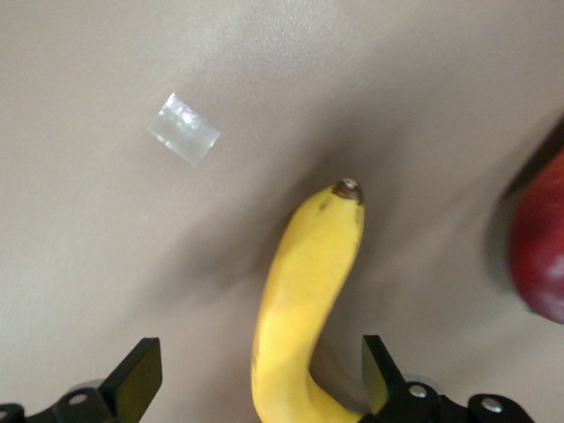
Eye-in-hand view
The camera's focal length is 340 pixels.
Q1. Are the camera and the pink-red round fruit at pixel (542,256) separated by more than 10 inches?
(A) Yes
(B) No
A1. (B)

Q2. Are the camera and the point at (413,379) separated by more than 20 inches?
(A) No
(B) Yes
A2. (A)

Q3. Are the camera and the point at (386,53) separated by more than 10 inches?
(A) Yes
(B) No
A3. (B)

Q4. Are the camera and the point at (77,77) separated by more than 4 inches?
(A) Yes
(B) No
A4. (A)

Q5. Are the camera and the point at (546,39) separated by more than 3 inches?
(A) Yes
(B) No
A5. (A)

